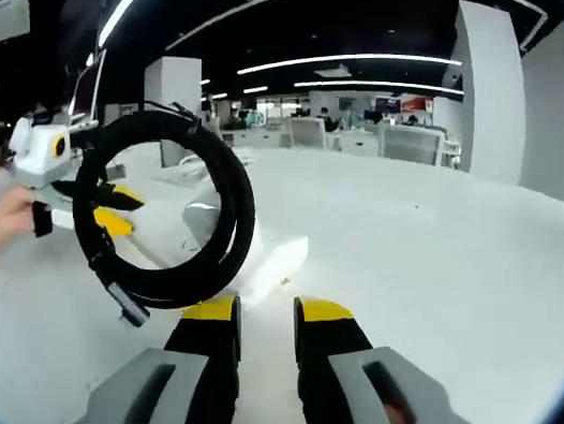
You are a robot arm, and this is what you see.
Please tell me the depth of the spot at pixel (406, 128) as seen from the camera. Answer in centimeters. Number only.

118.6

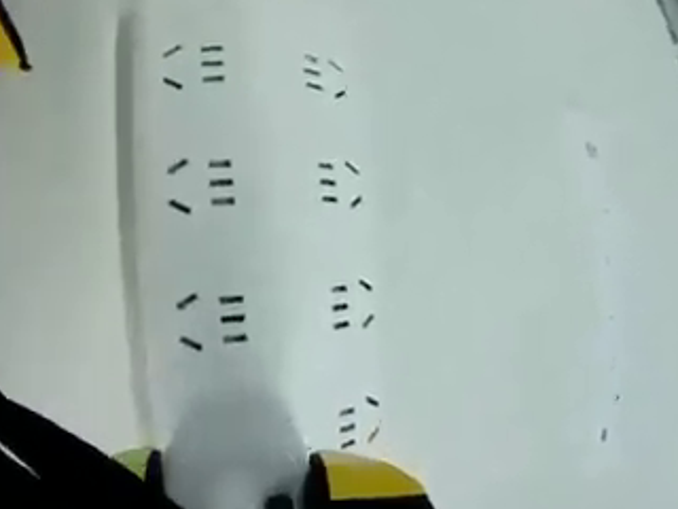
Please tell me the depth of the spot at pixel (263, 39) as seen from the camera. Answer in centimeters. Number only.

16.1

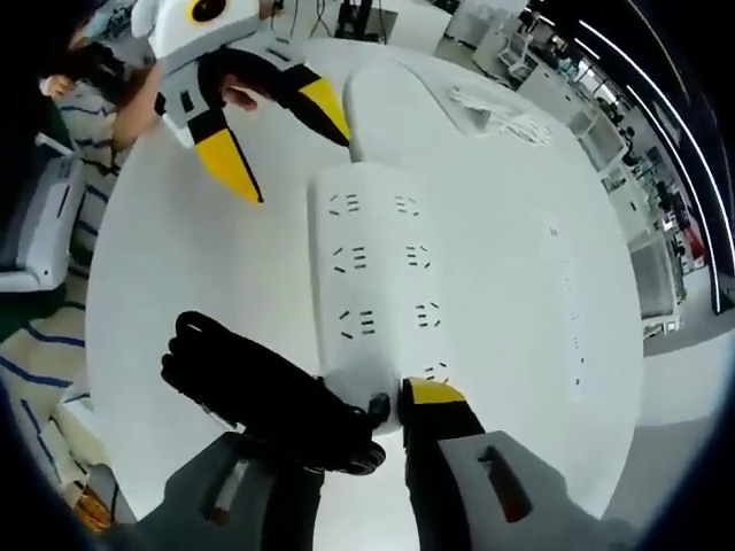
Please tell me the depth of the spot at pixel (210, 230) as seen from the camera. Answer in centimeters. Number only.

18.2

